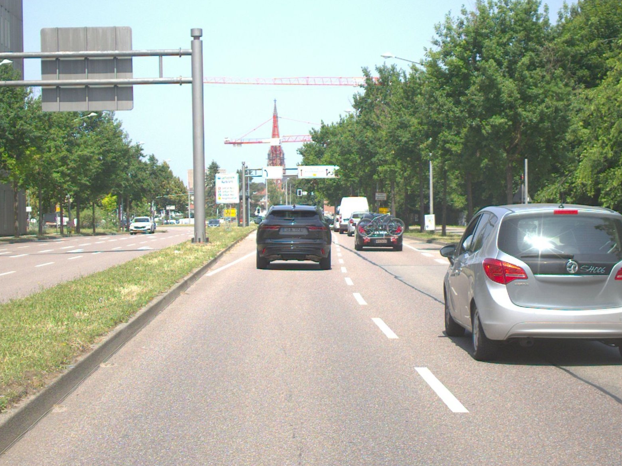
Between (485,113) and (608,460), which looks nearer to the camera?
(608,460)

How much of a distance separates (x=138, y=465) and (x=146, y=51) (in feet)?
137

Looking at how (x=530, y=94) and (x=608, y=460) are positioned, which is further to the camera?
(x=530, y=94)

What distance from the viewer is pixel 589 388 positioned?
11.8m

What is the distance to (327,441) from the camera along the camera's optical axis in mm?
8958

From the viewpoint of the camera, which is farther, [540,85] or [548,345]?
[540,85]

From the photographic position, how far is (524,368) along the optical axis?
13244 millimetres

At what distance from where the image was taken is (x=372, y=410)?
10502mm

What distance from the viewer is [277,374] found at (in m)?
12.7

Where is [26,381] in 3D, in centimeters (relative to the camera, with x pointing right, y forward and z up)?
(-209, 1003, -108)

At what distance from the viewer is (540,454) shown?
863 centimetres

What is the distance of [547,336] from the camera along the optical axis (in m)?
12.7

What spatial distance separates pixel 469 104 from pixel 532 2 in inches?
176

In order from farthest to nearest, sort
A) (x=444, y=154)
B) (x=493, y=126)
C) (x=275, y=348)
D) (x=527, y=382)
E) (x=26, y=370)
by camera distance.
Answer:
(x=444, y=154)
(x=493, y=126)
(x=275, y=348)
(x=527, y=382)
(x=26, y=370)

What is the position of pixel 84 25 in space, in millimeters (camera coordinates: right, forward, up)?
(-8138, 49235, 7433)

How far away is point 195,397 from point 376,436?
2.17 m

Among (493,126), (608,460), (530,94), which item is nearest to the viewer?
(608,460)

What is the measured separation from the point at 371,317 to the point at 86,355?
301 inches

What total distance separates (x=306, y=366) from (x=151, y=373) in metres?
1.62

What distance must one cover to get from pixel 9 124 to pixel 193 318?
62.5 metres

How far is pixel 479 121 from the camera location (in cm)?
5113

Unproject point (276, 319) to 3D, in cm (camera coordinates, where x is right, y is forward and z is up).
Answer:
(-48, 1882, -118)

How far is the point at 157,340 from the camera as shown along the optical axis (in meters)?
15.5
